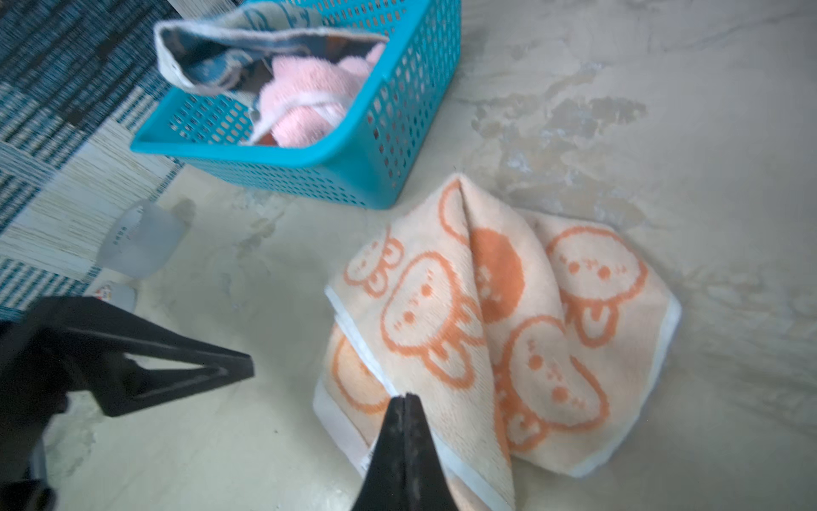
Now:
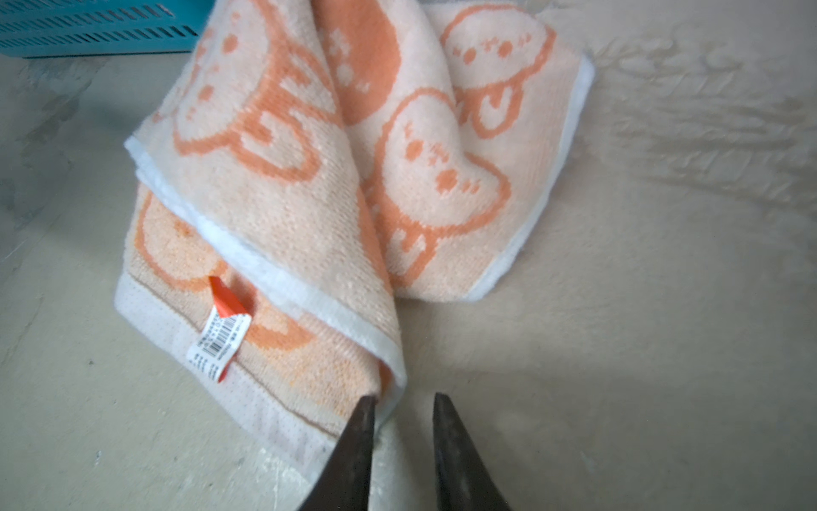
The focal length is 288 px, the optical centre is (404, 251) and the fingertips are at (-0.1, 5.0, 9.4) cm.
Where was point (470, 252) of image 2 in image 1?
[575, 444]
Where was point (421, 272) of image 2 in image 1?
[534, 446]
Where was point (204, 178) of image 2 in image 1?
[403, 371]
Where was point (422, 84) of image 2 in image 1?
[541, 311]
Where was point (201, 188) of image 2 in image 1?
[400, 376]
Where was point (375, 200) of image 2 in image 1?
[502, 386]
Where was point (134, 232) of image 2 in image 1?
[330, 360]
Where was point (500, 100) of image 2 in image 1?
[599, 315]
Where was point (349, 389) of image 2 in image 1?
out of view
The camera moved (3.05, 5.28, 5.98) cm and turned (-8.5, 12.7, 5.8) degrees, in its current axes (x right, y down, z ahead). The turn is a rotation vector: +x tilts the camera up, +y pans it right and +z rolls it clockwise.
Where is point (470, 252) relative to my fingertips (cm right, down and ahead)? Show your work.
In image 1: (575, 444)
Lens distortion: small, but non-square pixels can throw off triangulation
Estimated depth: about 9.5 cm
Right of the camera = (x - centre x) * depth / focal length = (470 - 404) * 9.5 / 288 = 2.2 cm
Down from the camera = (y - centre y) * depth / focal length = (252 - 251) * 9.5 / 288 = 0.0 cm
From the fingertips = (right, down, depth) - fingertips = (2.2, 0.0, 9.5) - (-0.1, 5.0, 9.4) = (2.3, -5.0, 0.1) cm
Between the fingers? no
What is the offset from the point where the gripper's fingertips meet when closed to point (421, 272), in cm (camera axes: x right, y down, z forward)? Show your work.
In image 1: (534, 446)
Lens distortion: small, but non-square pixels can throw off triangulation
Estimated depth: about 9.8 cm
Right of the camera = (x - centre x) * depth / focal length = (421 - 404) * 9.8 / 288 = 0.6 cm
Down from the camera = (y - centre y) * depth / focal length = (272 - 251) * 9.8 / 288 = 0.7 cm
From the fingertips = (right, down, depth) - fingertips = (0.6, 0.7, 9.8) - (-0.1, 5.0, 9.4) = (0.7, -4.3, 0.4) cm
Between the fingers? no
